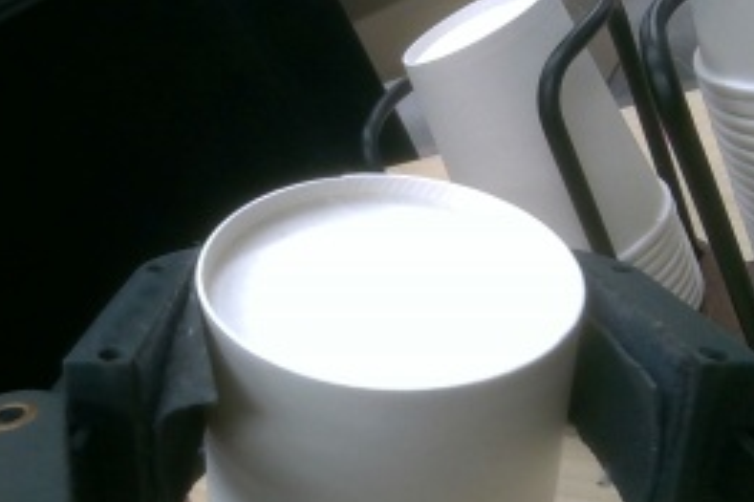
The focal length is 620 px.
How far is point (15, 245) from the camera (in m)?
1.255
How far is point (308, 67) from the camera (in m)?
1.433
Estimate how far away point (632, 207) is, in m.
0.207
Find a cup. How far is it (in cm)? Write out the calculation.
Position in the image: (394, 291)
Edge pixels: (219, 384), (569, 384)
Size in pixels = 569 − 219 = 350 px
Physical size ≈ 4.5 cm
Depth = focal length × physical size ÷ size in pixels = 620 × 4.5 ÷ 350 = 8.0 cm
